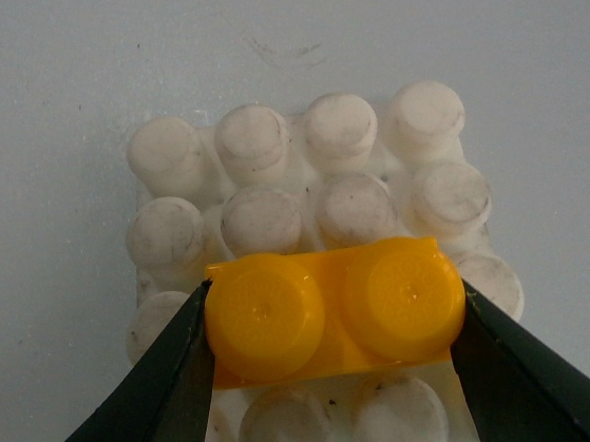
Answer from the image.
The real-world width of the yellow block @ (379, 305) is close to 0.026 m.
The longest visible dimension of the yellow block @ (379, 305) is 0.053 m.
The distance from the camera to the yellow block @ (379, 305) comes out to 0.084 m.
